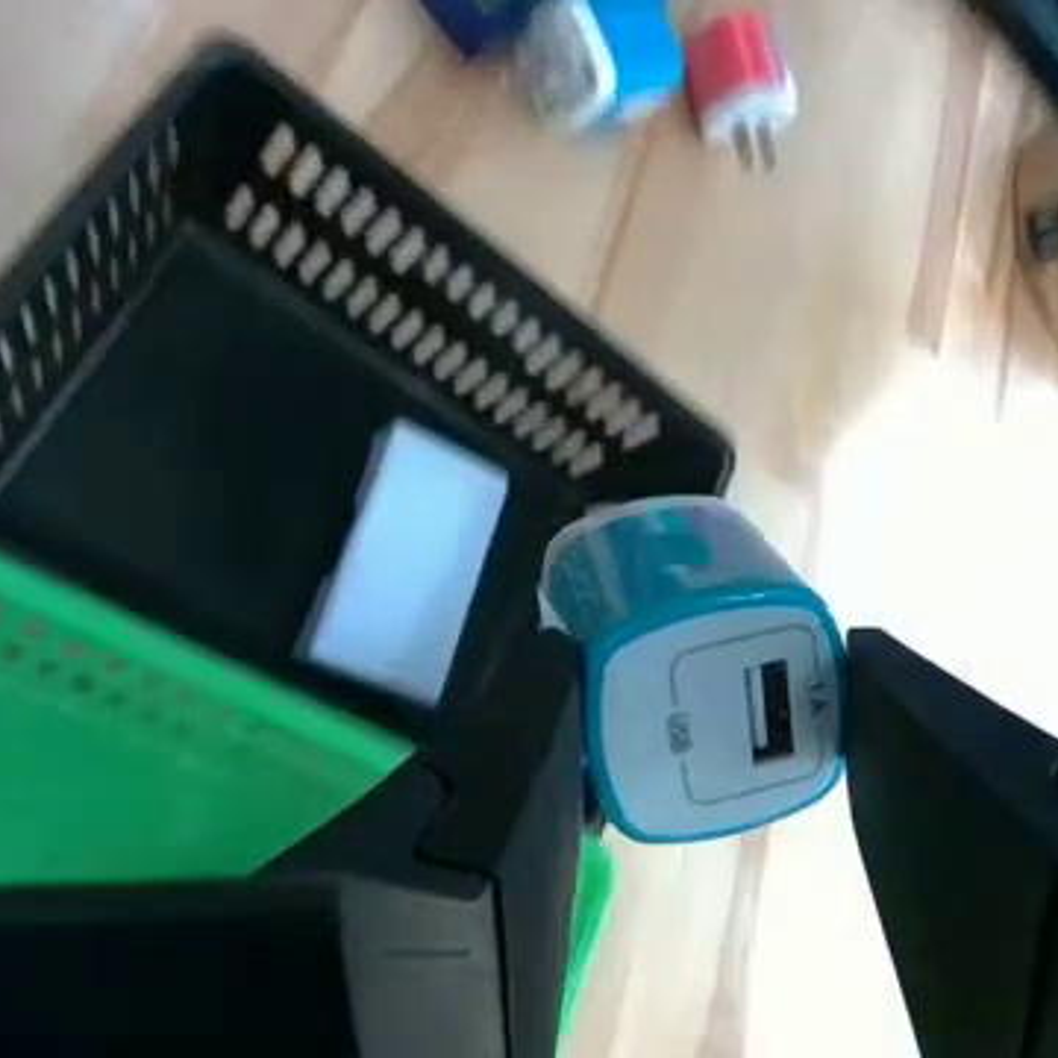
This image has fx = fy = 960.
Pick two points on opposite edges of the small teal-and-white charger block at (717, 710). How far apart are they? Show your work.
Physical span ~ 4.1 cm
Endpoints: (656, 497), (752, 828)
Span in the image = sqrt((752 - 656)**2 + (828 - 497)**2) = 345 px
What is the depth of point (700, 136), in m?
0.35
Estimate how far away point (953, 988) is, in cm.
7.7
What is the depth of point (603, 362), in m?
0.24
